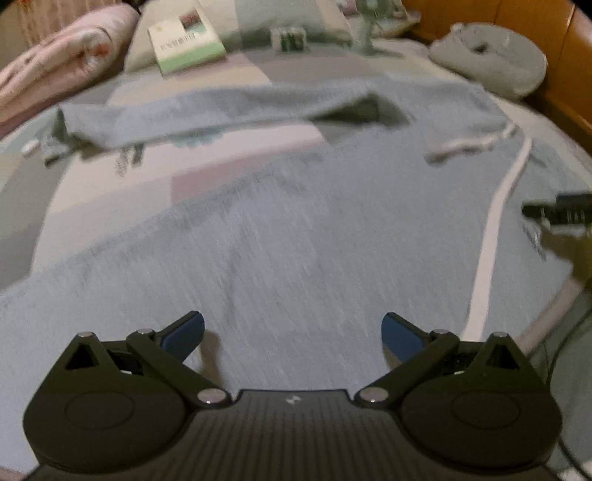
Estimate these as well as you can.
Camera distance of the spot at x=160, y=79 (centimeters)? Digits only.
50.2
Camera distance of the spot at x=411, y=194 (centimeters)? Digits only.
22.8
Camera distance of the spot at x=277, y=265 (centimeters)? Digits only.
18.6
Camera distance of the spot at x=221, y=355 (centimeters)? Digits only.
14.9
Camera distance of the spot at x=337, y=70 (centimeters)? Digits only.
46.0
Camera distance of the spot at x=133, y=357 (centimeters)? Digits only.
8.1
